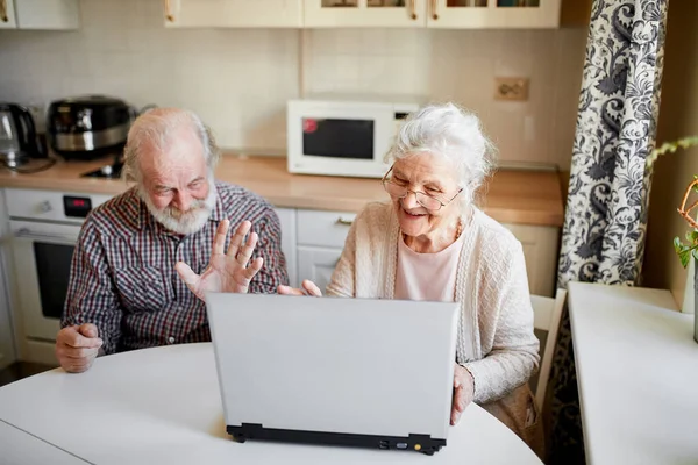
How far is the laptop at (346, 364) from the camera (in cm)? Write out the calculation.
Opposite edges: (215, 362), (453, 378)
Actual span: about 36.4 cm
Span in the image = sqrt((453 - 215)^2 + (378 - 362)^2) = 239 px
Focal length: about 670 px
Depth = focal length * actual span / span in the image = 670 * 36.4 / 239 = 102.0 cm
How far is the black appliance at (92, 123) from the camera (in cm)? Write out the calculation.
Opposite edges: (46, 114), (137, 114)
Actual span: about 37.2 cm
Span in the image = 137 - 46 = 91 px
Depth = focal length * actual span / span in the image = 670 * 37.2 / 91 = 273.9 cm
